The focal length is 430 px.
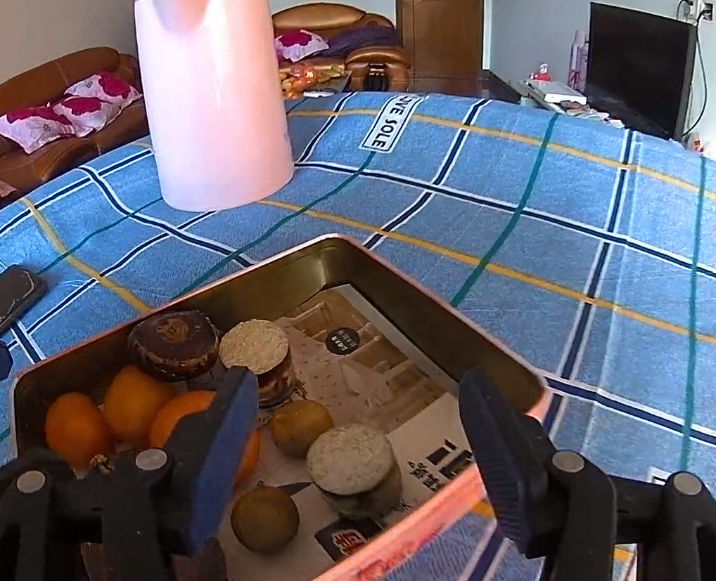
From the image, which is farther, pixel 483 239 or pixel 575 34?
pixel 575 34

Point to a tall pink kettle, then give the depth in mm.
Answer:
[214, 93], 315 mm

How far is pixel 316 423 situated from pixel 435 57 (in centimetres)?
447.4

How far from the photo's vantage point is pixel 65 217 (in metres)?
0.35

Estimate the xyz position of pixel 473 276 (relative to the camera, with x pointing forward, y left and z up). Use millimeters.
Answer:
(277, -76, 9)

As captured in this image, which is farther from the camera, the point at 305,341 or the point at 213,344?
the point at 305,341

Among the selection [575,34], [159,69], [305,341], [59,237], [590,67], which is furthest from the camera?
[575,34]

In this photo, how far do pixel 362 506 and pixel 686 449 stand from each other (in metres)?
0.16

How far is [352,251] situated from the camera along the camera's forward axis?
240mm

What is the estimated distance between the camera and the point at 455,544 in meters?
0.15

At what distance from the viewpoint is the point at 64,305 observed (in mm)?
268

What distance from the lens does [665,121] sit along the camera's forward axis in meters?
1.19

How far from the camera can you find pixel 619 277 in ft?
0.88

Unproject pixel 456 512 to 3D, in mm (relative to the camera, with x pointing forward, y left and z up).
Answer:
(146, -37, -84)

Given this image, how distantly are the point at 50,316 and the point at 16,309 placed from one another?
0.04 meters

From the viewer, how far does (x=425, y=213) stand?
0.34m

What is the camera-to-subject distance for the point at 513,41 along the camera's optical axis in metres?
3.10

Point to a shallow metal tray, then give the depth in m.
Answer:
(492, 348), 0.173 m

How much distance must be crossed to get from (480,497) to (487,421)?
8.8 cm
